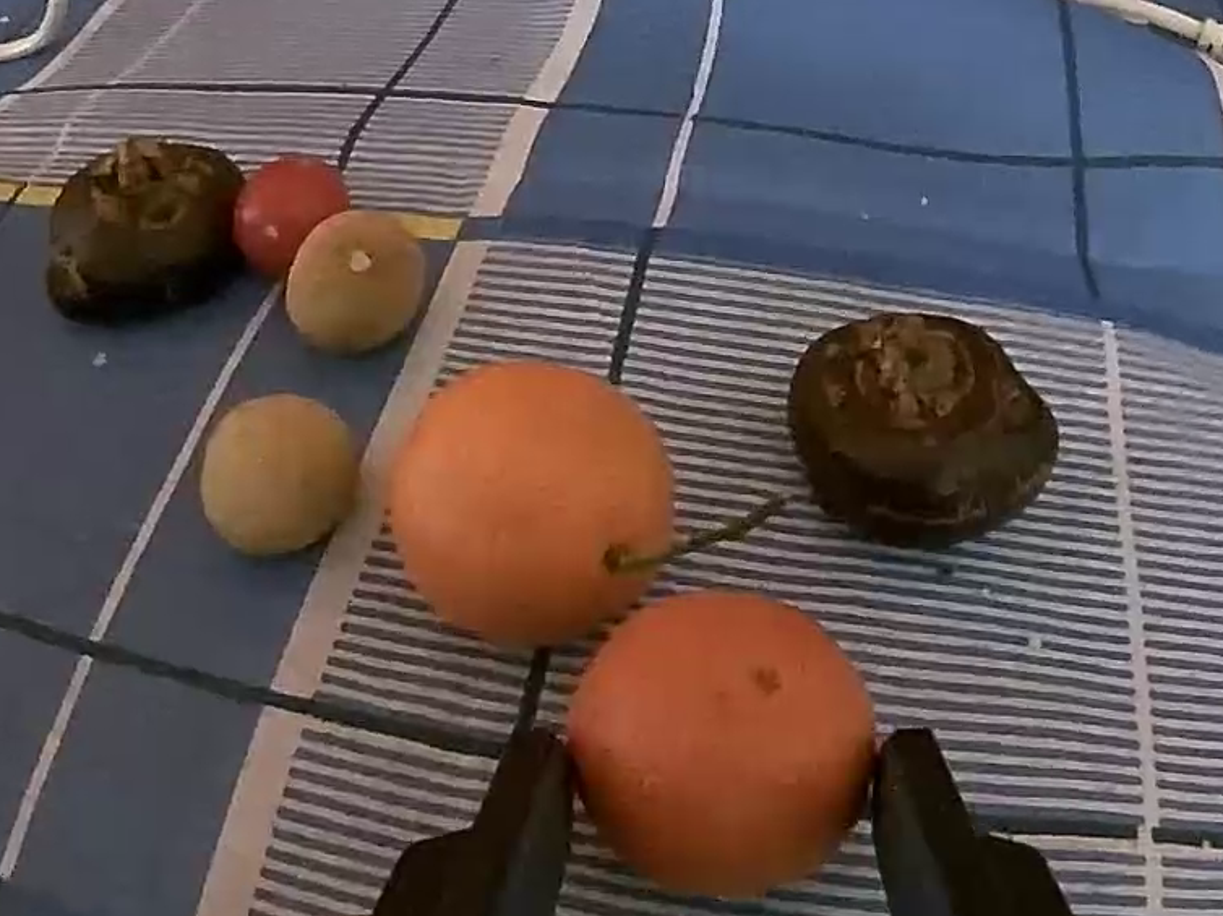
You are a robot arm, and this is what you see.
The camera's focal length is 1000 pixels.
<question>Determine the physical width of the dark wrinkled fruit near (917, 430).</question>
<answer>approximately 39 mm</answer>
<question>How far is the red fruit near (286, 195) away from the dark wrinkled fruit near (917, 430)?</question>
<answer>approximately 129 mm</answer>
